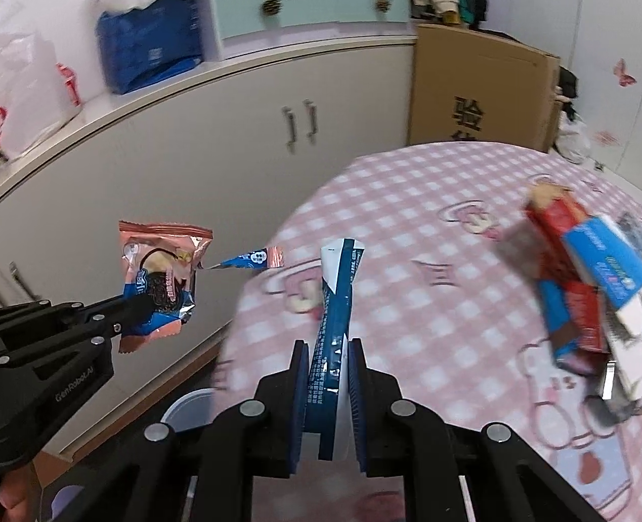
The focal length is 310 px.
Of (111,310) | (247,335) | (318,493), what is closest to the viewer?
(318,493)

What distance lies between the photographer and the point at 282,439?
2.73 inches

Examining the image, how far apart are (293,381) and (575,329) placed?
0.547 feet

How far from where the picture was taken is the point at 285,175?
0.793 m

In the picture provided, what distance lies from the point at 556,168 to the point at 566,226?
0.243 m

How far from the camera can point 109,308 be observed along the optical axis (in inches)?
5.64

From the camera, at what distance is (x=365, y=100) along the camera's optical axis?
843 millimetres

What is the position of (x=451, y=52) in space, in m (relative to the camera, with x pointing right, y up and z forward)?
(0.396, 0.648, 0.748)

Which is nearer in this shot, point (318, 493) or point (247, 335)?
point (318, 493)

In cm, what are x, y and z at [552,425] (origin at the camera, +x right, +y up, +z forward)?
(12.7, -9.0, 11.9)

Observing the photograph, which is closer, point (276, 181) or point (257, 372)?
point (257, 372)

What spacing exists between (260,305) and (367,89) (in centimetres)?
84.6

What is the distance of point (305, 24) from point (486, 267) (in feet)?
2.667

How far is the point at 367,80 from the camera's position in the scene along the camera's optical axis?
0.800 meters

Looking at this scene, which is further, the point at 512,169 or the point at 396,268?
the point at 512,169

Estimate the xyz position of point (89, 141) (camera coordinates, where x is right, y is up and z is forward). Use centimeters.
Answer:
(-40.4, 21.2, 40.5)

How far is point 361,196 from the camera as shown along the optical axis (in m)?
0.268

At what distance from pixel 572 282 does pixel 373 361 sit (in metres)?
0.133

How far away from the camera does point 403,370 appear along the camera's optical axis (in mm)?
155

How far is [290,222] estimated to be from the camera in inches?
9.80

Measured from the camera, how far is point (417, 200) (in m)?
0.261

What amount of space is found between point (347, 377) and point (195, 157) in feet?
1.980

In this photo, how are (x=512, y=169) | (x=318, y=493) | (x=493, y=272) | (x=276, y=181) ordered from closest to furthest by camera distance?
(x=318, y=493), (x=493, y=272), (x=512, y=169), (x=276, y=181)
